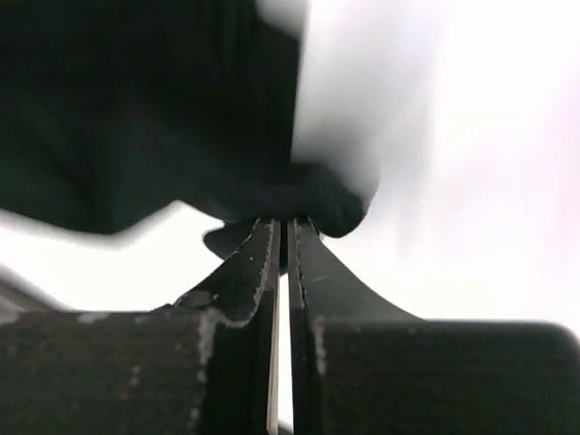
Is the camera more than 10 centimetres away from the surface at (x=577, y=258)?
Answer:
Yes
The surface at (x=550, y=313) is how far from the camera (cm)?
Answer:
25.0 centimetres, roughly.
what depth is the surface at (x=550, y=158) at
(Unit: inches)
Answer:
Depth: 10.0 inches.
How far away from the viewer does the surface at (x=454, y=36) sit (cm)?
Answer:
27.2 centimetres or so.
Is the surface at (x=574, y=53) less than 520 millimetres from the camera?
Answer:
Yes
